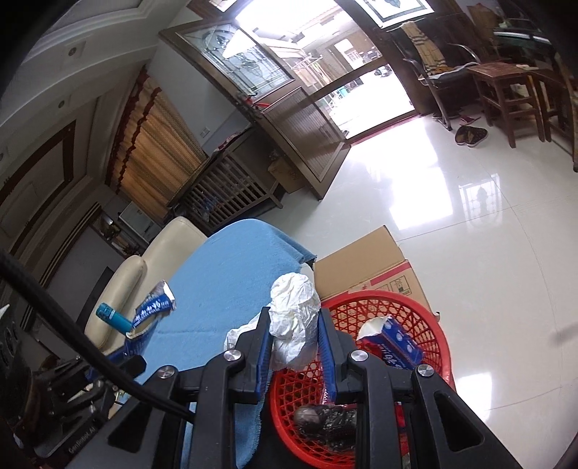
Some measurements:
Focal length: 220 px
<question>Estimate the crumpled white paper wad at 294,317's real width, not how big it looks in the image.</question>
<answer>Roughly 0.023 metres.</answer>
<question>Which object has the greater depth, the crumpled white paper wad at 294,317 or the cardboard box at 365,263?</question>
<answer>The cardboard box.</answer>
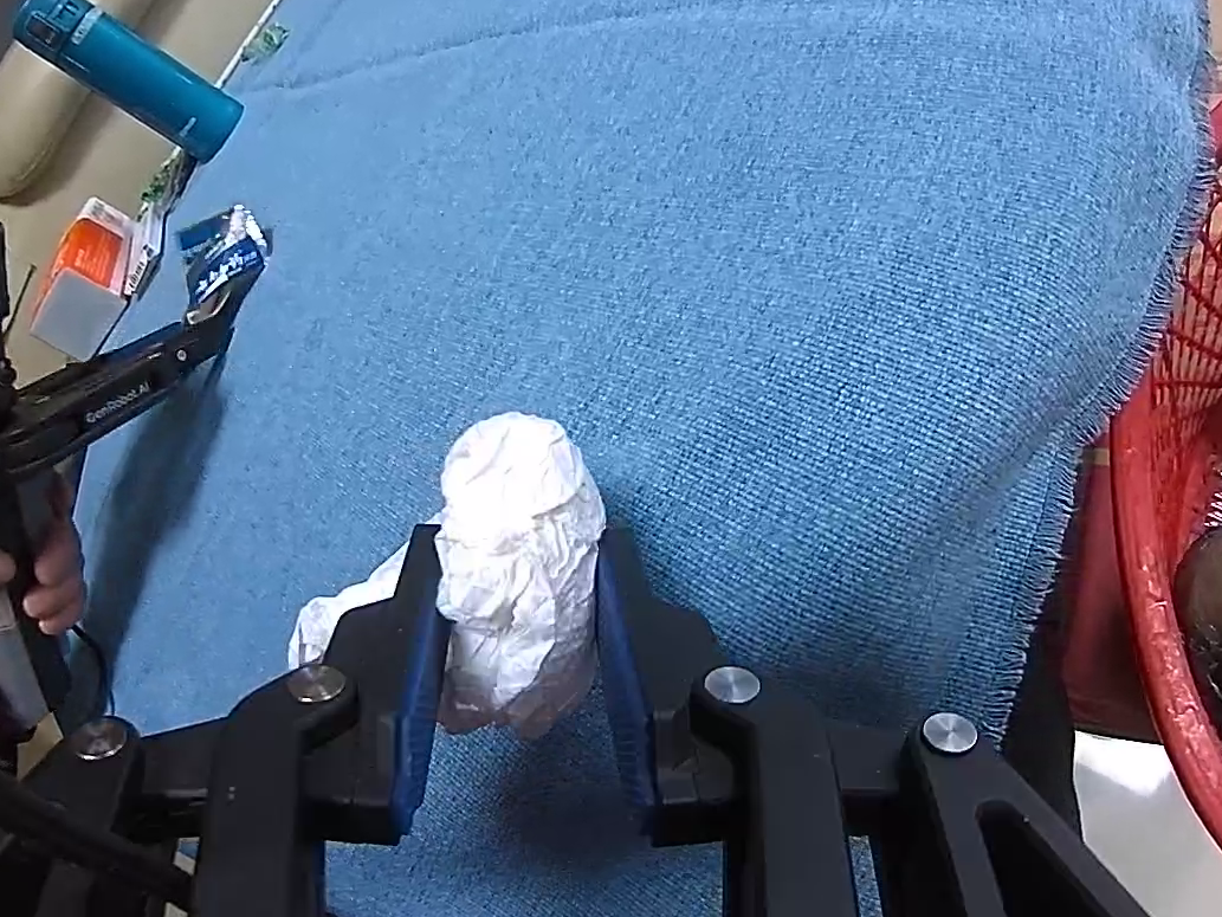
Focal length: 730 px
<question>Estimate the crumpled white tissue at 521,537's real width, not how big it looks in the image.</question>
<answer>Roughly 0.023 metres.</answer>
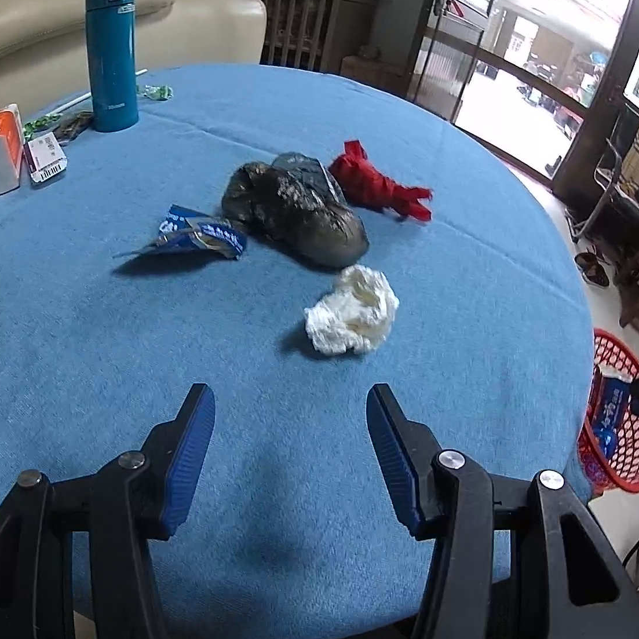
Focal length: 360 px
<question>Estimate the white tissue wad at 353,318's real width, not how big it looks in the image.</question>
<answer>Roughly 0.061 metres.</answer>
